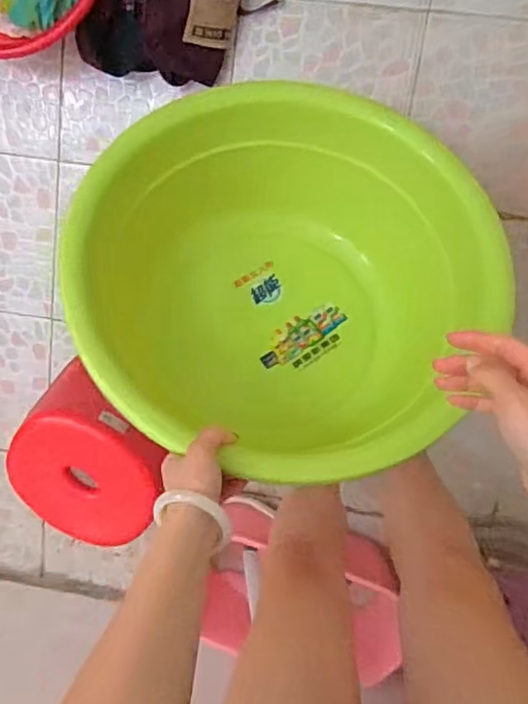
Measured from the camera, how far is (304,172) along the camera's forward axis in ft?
2.578

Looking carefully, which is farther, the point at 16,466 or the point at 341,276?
the point at 16,466

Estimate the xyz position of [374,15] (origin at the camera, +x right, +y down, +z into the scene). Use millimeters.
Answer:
(171, -528, 932)

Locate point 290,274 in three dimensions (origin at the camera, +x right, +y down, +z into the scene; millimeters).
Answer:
(35, -112, 856)

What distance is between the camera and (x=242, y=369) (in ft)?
2.661

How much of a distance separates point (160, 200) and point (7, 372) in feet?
1.997

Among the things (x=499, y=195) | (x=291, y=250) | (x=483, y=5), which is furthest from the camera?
(x=499, y=195)

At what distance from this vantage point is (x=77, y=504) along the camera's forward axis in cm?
102.1

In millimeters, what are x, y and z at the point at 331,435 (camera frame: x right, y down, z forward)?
(88, 110, 814)

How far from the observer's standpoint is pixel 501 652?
638mm

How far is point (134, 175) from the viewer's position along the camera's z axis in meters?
0.709

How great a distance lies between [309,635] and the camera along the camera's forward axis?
2.077ft

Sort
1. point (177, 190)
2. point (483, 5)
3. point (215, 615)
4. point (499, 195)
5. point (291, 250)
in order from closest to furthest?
point (177, 190)
point (291, 250)
point (483, 5)
point (499, 195)
point (215, 615)

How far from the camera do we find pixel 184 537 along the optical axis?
48.6 centimetres

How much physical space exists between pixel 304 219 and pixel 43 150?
0.537 m

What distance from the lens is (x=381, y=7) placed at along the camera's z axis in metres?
0.929

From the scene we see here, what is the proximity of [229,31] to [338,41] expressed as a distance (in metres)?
0.173

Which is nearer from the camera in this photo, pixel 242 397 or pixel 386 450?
pixel 386 450

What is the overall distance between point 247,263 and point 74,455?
462mm

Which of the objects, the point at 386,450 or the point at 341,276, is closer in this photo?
the point at 386,450

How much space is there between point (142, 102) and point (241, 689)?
0.879 meters

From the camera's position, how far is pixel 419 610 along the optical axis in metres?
0.696

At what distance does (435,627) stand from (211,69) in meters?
0.839
